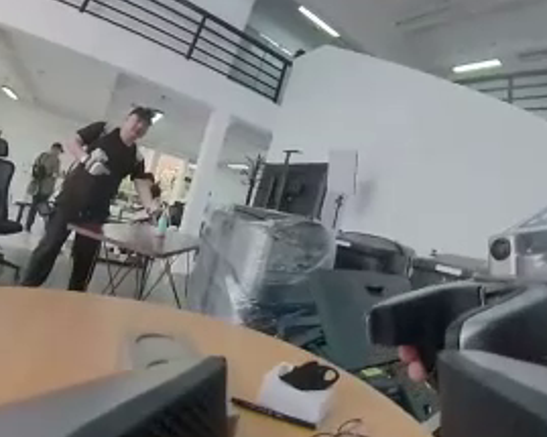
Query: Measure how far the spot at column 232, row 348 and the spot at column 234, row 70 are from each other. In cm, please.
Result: The spot at column 232, row 348 and the spot at column 234, row 70 are 623.5 centimeters apart.
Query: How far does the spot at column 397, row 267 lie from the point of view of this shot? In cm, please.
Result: Seen from the camera, the spot at column 397, row 267 lies at a depth of 243.1 centimeters.
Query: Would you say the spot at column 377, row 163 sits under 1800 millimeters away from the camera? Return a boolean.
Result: false
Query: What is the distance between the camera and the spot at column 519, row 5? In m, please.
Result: The distance from the camera to the spot at column 519, row 5 is 5.169 meters.
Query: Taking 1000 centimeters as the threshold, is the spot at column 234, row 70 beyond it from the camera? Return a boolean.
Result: false
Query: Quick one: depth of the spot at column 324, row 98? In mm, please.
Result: The spot at column 324, row 98 lies at roughly 5116 millimeters from the camera.
